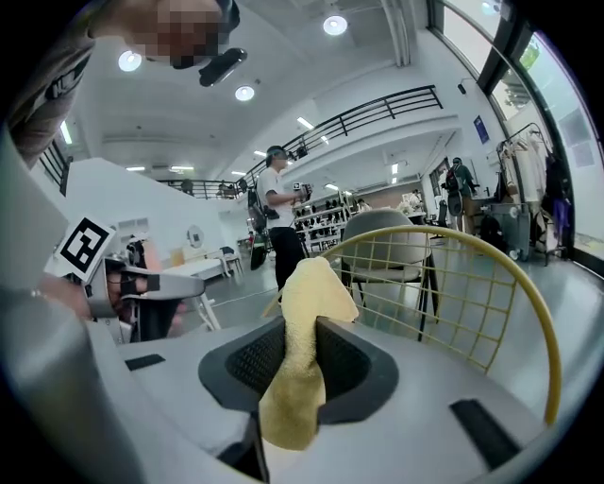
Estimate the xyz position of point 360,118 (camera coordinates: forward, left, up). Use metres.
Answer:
(2.868, -1.543, 3.363)

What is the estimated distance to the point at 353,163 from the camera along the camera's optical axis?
3.72 metres

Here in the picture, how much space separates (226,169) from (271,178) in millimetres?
7442

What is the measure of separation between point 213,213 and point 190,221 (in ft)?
2.93

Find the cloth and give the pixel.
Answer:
(307,284)

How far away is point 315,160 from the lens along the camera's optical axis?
3.62 m

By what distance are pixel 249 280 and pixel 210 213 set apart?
2.57 metres

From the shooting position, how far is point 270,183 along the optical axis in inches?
46.67

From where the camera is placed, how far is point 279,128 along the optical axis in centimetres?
509.7

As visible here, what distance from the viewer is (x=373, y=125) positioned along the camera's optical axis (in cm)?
279.5

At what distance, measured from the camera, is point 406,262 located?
21.67 inches

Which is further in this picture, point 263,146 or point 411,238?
point 263,146

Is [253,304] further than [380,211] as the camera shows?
Yes

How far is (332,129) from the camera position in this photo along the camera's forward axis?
11.374ft

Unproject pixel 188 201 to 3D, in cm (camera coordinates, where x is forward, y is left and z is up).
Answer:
(313.3, 310.7, 117.1)

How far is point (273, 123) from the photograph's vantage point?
4.49 meters

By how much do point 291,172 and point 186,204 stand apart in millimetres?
3165

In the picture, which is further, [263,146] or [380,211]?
[263,146]
